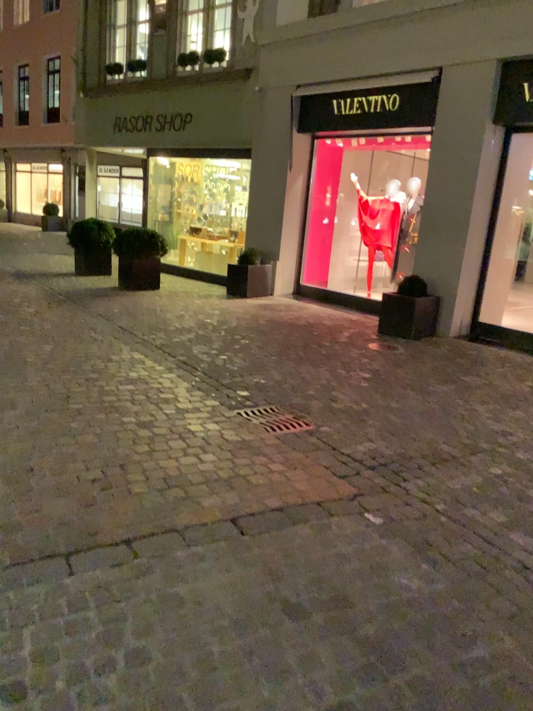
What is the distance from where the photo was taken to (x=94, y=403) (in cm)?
392

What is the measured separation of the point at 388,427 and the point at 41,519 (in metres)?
2.41

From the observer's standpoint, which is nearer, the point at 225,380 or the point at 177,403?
the point at 177,403

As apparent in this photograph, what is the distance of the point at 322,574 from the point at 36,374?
9.50 ft

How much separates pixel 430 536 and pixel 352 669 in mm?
1012

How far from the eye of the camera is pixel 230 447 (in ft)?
11.4

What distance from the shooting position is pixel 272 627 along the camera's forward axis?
1.92 m

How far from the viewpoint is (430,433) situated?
4008mm

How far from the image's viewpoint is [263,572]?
224cm

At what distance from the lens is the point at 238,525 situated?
2.57 metres

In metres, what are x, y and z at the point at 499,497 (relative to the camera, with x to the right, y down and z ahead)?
(1.25, 0.80, 3.13)

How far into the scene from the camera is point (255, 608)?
79.4 inches

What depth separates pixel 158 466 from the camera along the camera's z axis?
3.07 metres

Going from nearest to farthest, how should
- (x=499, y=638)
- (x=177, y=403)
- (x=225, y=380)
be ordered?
(x=499, y=638), (x=177, y=403), (x=225, y=380)

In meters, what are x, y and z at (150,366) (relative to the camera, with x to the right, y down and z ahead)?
(-0.98, 0.16, 4.97)

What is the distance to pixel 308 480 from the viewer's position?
3113mm

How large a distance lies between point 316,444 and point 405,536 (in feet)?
3.62

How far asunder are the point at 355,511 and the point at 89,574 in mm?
1275

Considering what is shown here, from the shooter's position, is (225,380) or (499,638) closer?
(499,638)

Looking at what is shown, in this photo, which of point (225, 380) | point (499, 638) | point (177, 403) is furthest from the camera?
point (225, 380)

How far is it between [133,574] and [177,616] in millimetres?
287

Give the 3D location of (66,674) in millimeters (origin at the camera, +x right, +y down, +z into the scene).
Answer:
(-555, 913, 1638)
